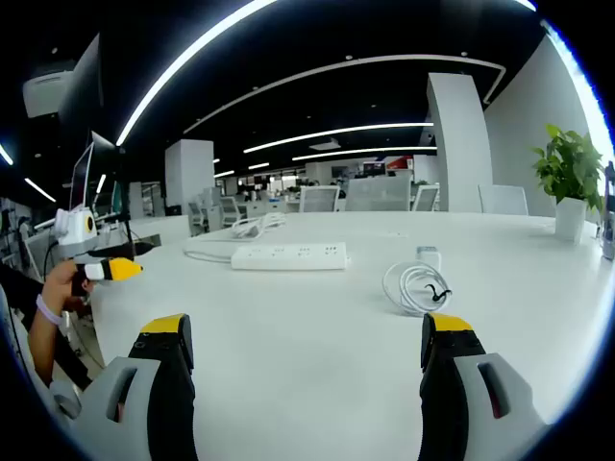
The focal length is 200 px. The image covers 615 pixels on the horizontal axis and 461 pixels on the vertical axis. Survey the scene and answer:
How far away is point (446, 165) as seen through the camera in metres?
2.161

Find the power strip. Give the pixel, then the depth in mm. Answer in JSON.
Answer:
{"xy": [287, 255], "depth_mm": 358}

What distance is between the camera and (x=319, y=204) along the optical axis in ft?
6.294

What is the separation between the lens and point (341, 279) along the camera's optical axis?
0.983 feet

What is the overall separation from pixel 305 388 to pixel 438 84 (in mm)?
3436

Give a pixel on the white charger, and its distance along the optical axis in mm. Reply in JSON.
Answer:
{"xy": [428, 256], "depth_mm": 262}

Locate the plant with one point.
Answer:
(567, 173)

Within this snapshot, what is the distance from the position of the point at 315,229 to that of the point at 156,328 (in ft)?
2.094

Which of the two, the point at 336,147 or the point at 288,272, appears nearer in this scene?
the point at 288,272

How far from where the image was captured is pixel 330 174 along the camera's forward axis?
15.768 ft

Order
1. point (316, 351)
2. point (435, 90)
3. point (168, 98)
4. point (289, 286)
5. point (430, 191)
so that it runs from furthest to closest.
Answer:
point (168, 98) → point (435, 90) → point (430, 191) → point (289, 286) → point (316, 351)

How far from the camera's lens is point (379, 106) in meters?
3.174

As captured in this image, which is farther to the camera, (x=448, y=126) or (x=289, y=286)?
(x=448, y=126)

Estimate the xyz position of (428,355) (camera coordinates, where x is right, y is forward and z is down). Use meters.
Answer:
(0.059, 0.070, 0.062)

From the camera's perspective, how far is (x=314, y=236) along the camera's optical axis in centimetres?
60.2

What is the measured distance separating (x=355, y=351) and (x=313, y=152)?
16.301ft

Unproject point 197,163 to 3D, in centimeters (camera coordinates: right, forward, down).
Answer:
(-252.1, 405.1, -149.4)

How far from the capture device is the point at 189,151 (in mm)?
3884

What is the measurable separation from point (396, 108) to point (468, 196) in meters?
2.233

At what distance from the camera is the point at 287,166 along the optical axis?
466.7cm
